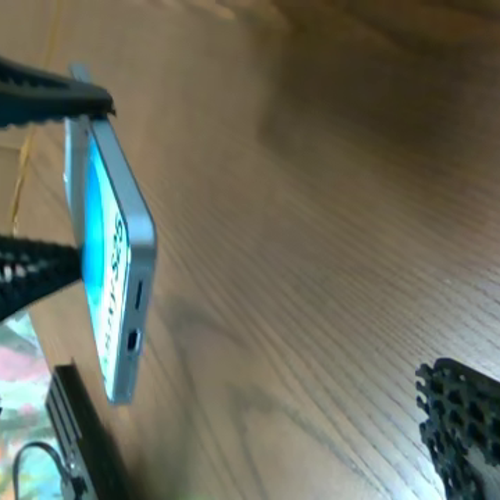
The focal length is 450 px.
In camera coordinates, the phone has a depth of twelve centimetres.
Relative to the gripper, the phone is on the left.
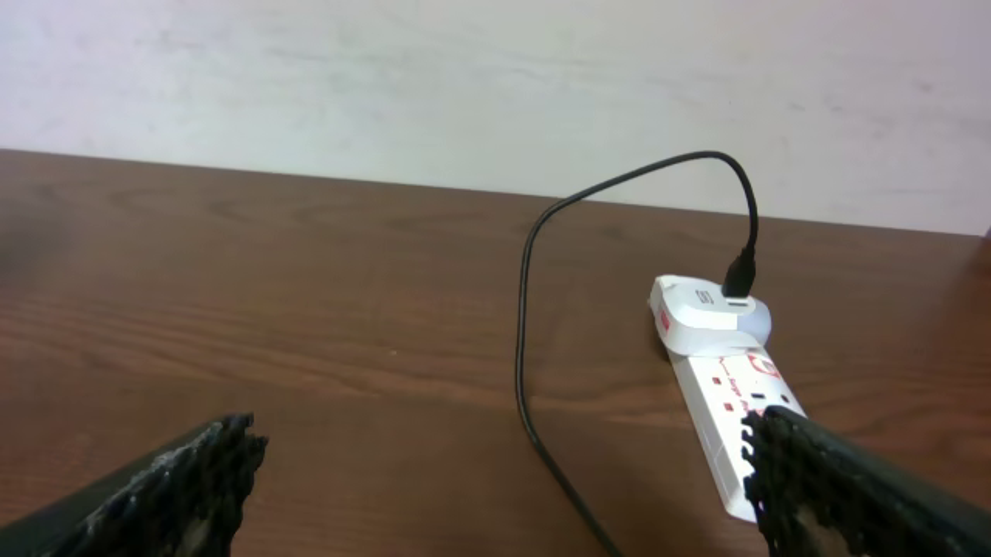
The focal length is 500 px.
In camera coordinates, the white adapter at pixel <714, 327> has a depth of thirty-two centimetres.
Relative to the gripper, the white adapter is on the right.
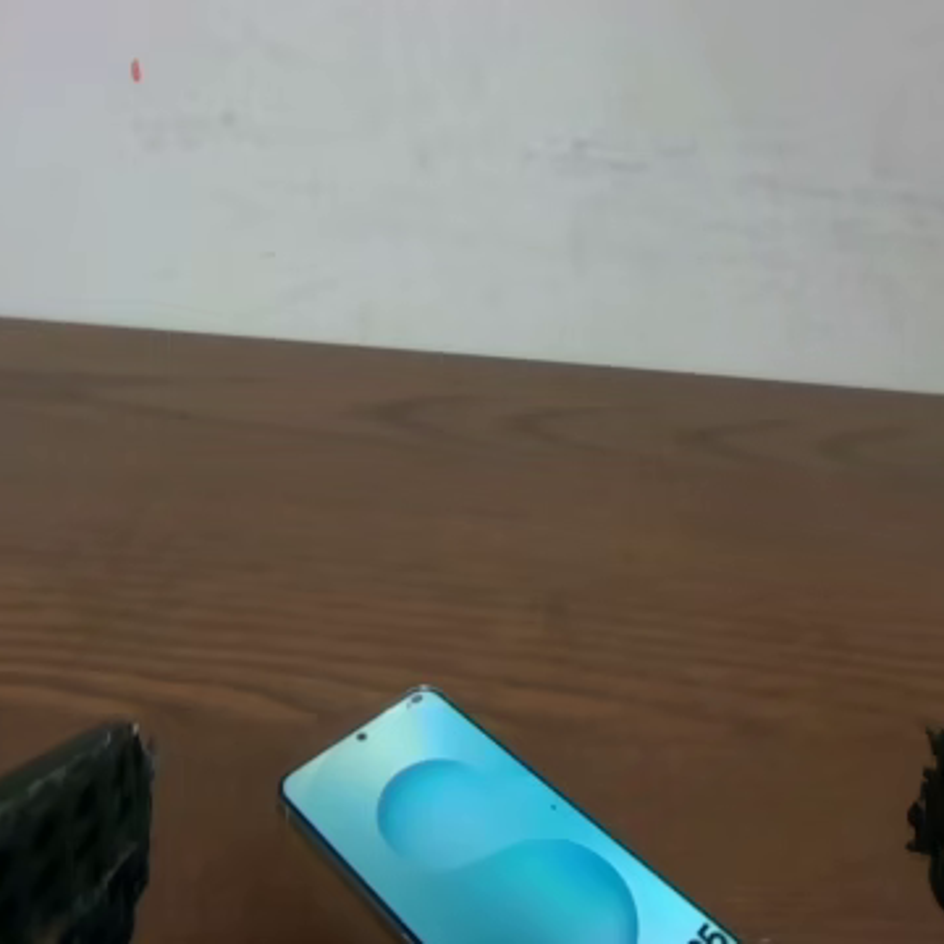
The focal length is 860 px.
In camera coordinates, the phone has a depth of twenty-six centimetres.
Relative to the gripper, the phone is on the left.
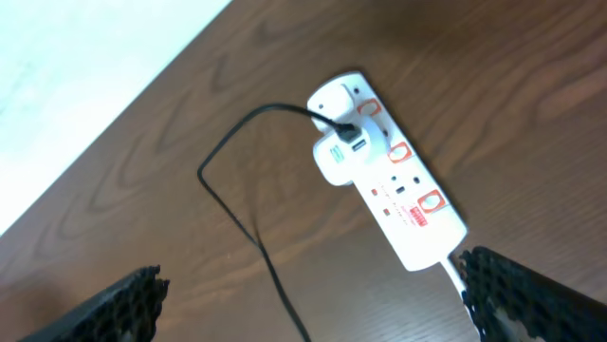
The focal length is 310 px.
In camera coordinates, the white adapter at pixel <376, 162> has a depth of thirty centimetres.
Relative to the gripper, the white adapter at pixel <376, 162> is on the right.
